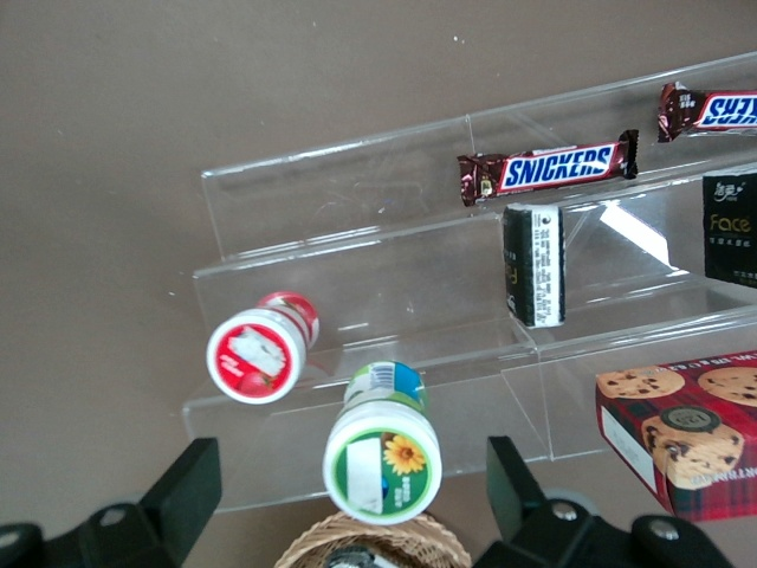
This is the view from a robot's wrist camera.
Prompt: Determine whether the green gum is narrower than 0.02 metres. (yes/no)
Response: No

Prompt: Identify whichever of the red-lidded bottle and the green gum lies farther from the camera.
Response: The red-lidded bottle

